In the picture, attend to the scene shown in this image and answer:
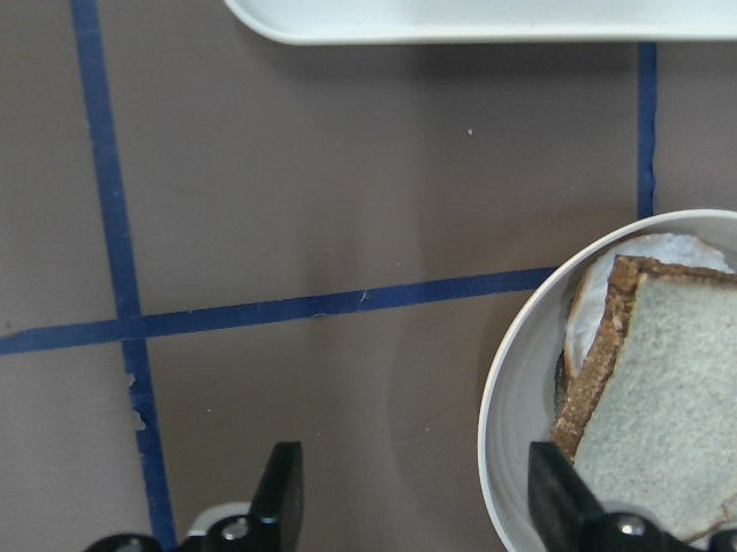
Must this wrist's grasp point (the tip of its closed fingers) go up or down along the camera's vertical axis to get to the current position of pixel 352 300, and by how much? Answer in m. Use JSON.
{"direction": "up", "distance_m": 0.047}

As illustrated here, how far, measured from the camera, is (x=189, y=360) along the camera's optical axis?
23.2cm

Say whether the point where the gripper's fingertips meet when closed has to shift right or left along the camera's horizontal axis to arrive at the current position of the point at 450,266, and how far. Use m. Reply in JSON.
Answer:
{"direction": "right", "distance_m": 0.024}

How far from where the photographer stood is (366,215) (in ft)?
0.768

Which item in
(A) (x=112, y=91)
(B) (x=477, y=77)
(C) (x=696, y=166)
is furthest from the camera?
(C) (x=696, y=166)

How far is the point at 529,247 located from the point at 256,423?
0.149m

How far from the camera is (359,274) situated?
0.780ft

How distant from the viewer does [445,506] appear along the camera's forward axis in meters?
0.264

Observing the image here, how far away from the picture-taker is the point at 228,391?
237 mm

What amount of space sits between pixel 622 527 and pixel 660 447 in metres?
0.144

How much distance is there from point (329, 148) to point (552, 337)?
0.431ft

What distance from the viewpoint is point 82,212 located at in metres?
0.215

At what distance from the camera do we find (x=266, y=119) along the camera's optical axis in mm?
221

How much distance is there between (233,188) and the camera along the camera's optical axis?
0.732ft

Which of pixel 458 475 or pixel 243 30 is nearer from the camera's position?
pixel 243 30

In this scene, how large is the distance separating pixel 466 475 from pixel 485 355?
6.1 centimetres

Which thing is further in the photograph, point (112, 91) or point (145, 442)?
point (145, 442)

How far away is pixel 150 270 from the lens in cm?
22.3

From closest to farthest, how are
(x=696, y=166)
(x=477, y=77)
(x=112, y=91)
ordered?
(x=112, y=91) < (x=477, y=77) < (x=696, y=166)

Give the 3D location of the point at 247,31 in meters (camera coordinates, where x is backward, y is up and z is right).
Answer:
(-0.214, 0.099, -0.050)

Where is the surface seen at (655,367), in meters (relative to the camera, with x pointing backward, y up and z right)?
(-0.212, -0.036, 0.113)

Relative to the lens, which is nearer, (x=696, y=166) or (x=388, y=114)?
(x=388, y=114)

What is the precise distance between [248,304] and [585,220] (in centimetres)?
16.0

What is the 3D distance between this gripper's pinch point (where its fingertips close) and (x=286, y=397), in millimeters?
96

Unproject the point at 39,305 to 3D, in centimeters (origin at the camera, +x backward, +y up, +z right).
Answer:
(-21.8, -1.1, -13.6)

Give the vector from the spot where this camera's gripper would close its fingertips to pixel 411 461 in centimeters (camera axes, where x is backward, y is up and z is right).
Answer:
(-9.7, -3.1, 0.7)

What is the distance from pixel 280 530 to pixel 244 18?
0.608 ft
